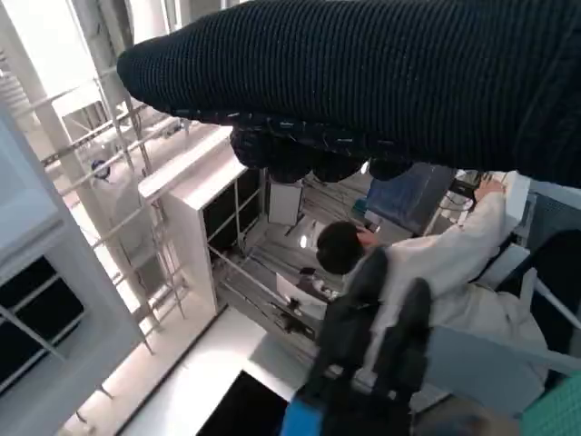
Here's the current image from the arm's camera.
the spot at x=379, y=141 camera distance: 6.7 centimeters
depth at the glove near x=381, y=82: 6.1 centimeters
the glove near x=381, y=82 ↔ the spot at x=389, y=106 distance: 0.4 centimeters
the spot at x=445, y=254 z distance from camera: 91.4 centimeters
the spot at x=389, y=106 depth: 6.3 centimeters
